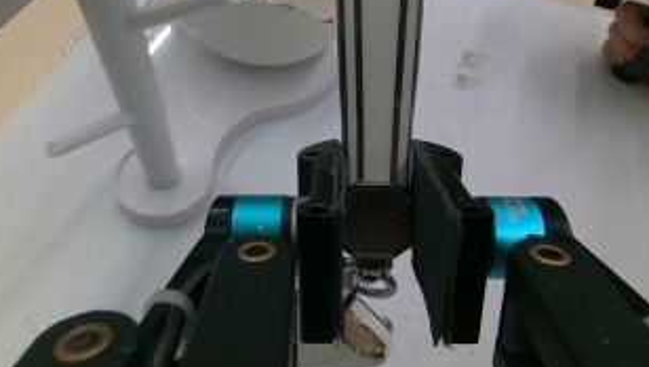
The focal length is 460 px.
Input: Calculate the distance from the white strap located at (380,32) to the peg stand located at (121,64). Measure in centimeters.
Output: 15 cm or so.
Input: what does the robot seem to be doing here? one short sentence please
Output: it seems to be handling a strap with a metal ring near a white peg stand, maybe to hang it up.
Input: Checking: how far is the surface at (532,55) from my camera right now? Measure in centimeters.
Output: The camera is 41 cm from the surface at (532,55).
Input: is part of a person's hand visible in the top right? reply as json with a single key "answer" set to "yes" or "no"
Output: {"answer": "yes"}
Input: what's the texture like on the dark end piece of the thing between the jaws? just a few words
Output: a fine crosshatched, bumpy texture
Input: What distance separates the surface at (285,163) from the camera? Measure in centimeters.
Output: Its depth is about 32 cm.
